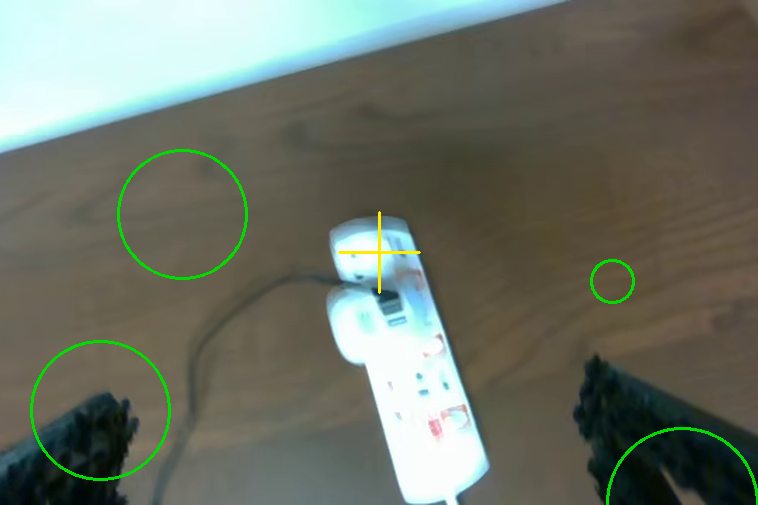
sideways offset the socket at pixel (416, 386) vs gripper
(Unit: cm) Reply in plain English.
It comes to 6.1 centimetres right.
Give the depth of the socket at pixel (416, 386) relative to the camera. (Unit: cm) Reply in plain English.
Approximately 34.6 centimetres.
